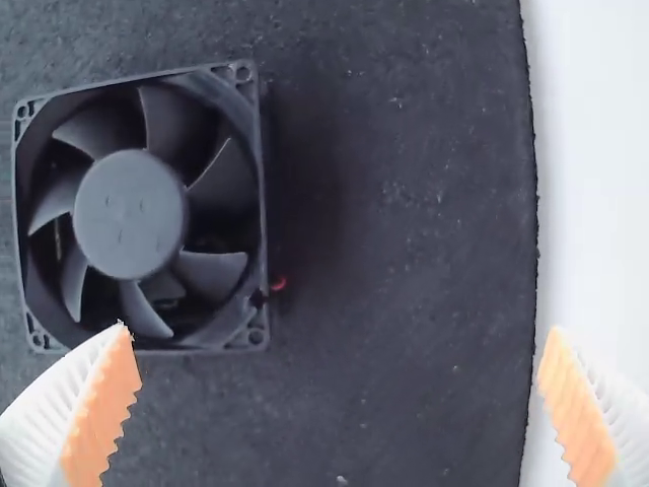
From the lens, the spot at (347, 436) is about 21.5 centimetres away.
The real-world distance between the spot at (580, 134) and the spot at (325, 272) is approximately 11.5 centimetres.
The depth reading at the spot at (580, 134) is 19.6 centimetres.
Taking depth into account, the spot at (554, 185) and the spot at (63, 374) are 18.0 centimetres apart.
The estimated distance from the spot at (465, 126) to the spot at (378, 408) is 11.4 centimetres.
